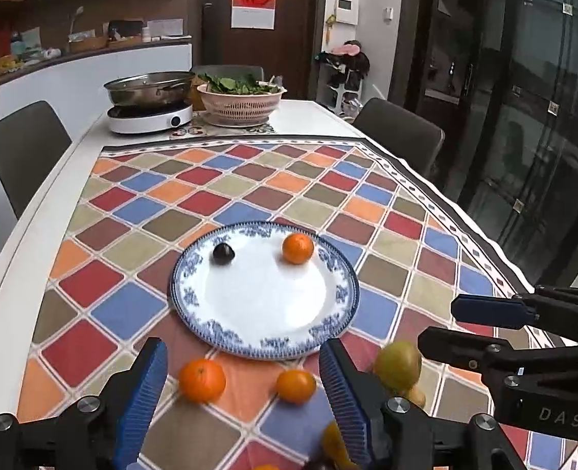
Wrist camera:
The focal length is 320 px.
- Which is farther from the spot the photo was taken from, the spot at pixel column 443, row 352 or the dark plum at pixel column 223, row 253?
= dark plum at pixel column 223, row 253
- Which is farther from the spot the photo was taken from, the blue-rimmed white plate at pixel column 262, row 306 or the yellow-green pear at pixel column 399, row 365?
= blue-rimmed white plate
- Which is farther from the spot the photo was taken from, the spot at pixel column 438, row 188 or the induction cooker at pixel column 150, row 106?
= spot at pixel column 438, row 188
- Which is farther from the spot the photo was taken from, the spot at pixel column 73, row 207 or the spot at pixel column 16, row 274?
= spot at pixel column 73, row 207
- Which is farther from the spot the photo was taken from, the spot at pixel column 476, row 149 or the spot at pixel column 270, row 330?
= spot at pixel column 476, row 149
